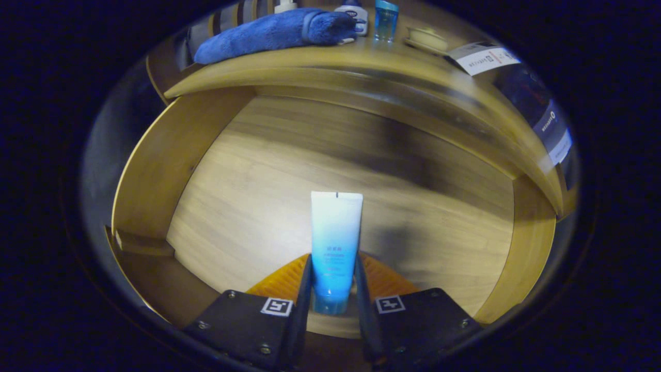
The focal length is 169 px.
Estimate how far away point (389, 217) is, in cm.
16.0
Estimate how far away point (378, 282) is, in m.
0.092
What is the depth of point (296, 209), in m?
0.161
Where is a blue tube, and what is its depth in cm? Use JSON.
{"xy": [336, 243], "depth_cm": 12.1}
